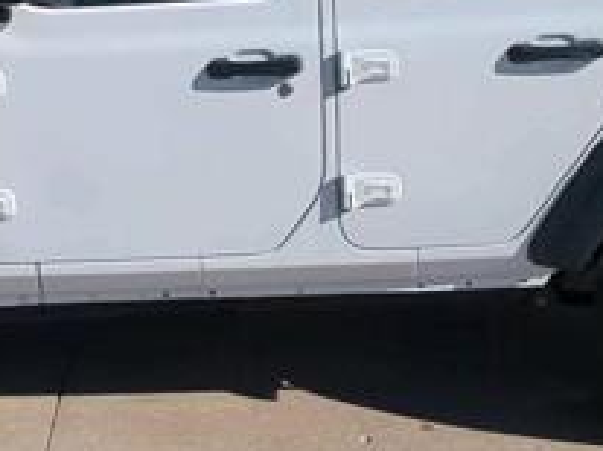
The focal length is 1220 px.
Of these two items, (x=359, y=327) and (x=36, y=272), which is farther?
(x=359, y=327)

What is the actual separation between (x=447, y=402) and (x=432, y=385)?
5.3 inches

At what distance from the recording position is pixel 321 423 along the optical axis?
3.82 metres

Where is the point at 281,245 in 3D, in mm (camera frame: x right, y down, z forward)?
(-61, 56, 3538)

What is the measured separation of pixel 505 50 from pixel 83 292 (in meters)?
1.40

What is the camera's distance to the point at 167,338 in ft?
14.8

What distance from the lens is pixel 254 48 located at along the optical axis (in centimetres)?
336

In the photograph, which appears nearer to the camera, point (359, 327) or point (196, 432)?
point (196, 432)

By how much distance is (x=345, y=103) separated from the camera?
3.41 metres

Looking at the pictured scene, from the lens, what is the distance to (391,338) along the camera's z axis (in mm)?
4493

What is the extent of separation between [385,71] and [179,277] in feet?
2.78

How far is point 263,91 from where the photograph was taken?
3.40 meters

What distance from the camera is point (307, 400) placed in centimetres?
398

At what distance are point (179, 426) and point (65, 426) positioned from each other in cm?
35

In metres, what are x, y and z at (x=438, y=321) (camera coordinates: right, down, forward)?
(0.51, 0.35, 4.67)

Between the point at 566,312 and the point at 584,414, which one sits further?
the point at 566,312

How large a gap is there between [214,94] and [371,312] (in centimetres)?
161

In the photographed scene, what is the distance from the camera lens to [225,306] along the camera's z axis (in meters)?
3.94

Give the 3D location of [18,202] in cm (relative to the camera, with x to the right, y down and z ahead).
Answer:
(-81, -7, 346)

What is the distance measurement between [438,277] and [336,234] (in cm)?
34

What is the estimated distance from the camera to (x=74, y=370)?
423 cm
